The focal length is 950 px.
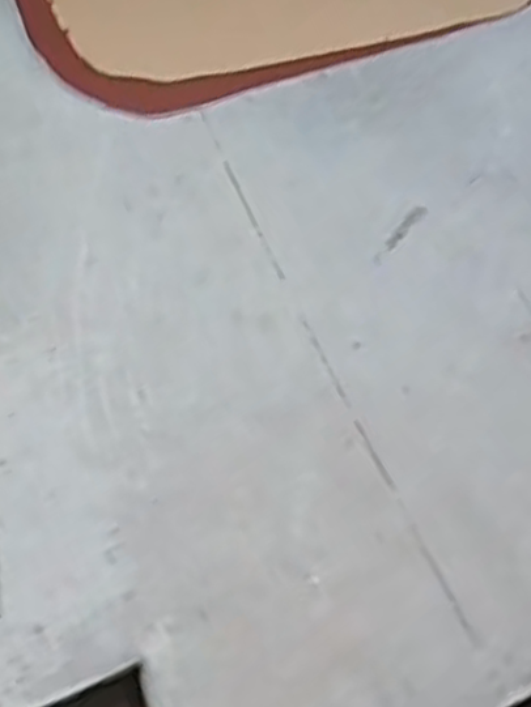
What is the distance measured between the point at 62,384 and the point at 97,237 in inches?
2.59

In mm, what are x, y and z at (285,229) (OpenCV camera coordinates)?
(8, -52, 390)

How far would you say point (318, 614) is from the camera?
0.31m

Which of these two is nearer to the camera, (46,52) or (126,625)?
(126,625)

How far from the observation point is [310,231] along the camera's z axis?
38.9 centimetres

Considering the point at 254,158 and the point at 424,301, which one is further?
the point at 254,158

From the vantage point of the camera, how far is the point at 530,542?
310 millimetres

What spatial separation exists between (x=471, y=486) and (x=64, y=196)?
0.666 ft

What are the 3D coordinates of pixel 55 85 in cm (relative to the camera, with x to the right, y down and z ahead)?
(-9.4, -12.0, 42.2)

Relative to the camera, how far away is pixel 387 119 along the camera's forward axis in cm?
41.5

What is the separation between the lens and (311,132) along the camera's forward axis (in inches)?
16.26

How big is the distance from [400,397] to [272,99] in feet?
0.52

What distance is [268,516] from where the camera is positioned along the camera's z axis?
0.33 metres

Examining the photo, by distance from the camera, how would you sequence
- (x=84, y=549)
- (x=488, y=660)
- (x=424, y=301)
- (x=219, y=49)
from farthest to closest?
(x=219, y=49) → (x=424, y=301) → (x=84, y=549) → (x=488, y=660)

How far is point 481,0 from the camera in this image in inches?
19.03

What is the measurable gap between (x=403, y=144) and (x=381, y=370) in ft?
0.38

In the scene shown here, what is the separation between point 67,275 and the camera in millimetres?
381

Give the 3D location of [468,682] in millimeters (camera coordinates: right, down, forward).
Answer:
(60, 95, 288)

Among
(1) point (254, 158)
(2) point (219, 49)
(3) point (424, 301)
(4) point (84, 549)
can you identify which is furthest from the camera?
(2) point (219, 49)

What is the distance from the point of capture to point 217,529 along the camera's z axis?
12.79 inches

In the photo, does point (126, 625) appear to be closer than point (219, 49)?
Yes

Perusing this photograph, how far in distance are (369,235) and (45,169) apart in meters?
0.14

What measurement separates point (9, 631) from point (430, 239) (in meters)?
0.21
